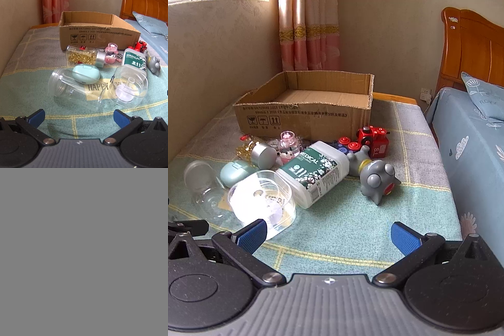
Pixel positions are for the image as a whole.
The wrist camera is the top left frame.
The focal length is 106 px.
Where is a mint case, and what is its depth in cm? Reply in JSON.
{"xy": [86, 74], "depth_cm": 21.2}
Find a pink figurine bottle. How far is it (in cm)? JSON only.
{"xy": [111, 53], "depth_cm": 24.9}
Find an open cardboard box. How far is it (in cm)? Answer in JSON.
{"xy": [98, 31], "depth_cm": 25.7}
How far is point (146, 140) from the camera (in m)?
0.052
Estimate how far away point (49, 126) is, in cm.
15.8
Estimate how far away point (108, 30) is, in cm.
25.6
